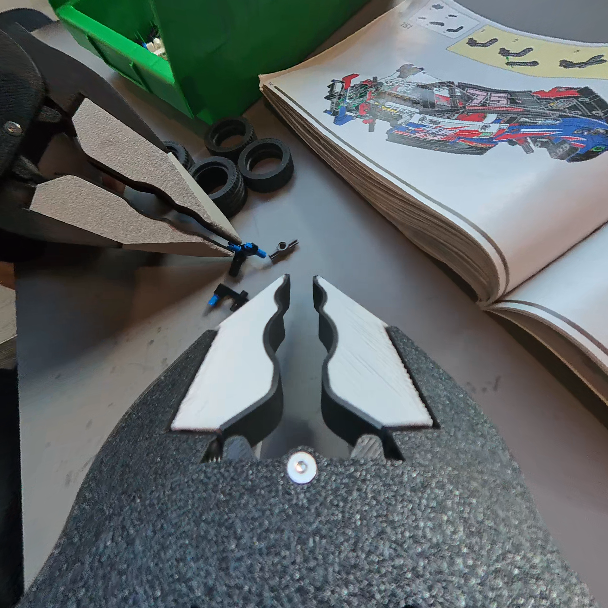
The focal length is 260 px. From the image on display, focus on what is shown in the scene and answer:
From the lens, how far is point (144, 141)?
14.0 cm

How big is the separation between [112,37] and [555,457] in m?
0.42

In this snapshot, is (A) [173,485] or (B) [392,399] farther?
(B) [392,399]

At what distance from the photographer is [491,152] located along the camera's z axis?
146mm

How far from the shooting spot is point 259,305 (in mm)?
108

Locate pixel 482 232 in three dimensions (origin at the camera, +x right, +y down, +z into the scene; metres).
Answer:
(0.087, -0.035, 0.124)

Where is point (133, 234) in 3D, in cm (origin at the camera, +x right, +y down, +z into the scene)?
(-9.8, -4.0, 14.6)

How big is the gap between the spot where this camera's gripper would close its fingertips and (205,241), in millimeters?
68

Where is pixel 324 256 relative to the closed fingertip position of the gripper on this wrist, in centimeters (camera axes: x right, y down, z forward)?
(1.5, -2.0, 2.6)

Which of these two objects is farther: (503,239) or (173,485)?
(503,239)

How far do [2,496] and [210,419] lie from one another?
0.781ft

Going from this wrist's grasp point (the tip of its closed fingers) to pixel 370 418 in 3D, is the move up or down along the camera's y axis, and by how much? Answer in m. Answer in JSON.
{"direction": "down", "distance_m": 0.043}

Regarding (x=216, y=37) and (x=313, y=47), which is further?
(x=313, y=47)

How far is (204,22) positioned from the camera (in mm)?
169

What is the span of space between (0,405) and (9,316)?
1.29 m

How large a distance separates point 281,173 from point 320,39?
0.562 feet

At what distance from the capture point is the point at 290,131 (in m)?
0.22

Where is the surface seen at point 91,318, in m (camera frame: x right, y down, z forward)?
(-0.158, 0.011, 0.190)

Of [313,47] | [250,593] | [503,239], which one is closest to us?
[250,593]

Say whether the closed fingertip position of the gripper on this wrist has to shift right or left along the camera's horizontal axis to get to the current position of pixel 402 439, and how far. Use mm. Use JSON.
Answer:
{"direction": "right", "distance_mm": 24}

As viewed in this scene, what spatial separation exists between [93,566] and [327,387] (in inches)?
2.15

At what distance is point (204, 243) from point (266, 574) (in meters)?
0.16

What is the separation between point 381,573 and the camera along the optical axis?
0.128 feet

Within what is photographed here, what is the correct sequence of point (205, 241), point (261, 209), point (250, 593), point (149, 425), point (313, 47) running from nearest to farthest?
point (250, 593), point (149, 425), point (205, 241), point (261, 209), point (313, 47)

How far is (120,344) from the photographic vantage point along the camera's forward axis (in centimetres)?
18.0

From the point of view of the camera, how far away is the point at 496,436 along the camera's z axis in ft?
0.20

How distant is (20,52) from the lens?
115 millimetres
